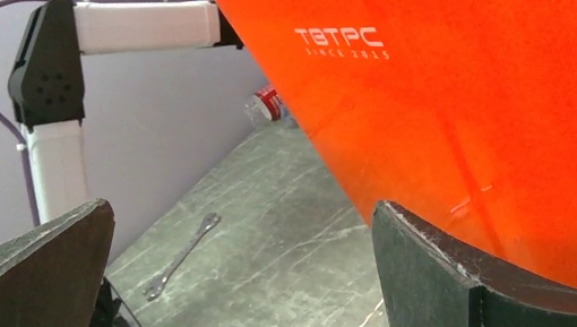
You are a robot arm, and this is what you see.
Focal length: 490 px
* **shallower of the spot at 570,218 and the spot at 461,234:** the spot at 570,218
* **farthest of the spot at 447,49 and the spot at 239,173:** the spot at 239,173
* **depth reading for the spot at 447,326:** 9.2 centimetres
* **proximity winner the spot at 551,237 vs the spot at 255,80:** the spot at 551,237
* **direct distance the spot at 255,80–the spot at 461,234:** 71.9 centimetres
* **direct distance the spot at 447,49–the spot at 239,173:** 68.3 centimetres
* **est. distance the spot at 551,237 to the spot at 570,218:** 1.6 centimetres
